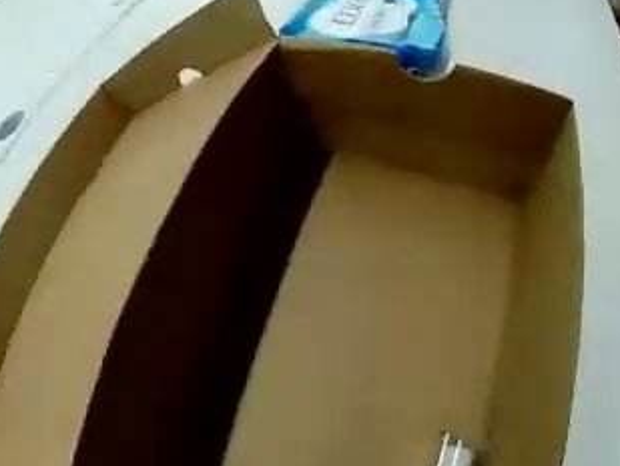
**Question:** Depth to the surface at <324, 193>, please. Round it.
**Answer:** I'd say 26 cm.

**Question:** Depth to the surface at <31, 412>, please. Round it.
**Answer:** I'd say 15 cm.

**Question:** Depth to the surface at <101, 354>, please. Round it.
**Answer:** I'd say 13 cm.

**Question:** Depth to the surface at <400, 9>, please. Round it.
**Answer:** I'd say 32 cm.

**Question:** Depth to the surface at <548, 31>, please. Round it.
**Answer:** I'd say 35 cm.

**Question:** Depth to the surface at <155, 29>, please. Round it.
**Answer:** I'd say 40 cm.

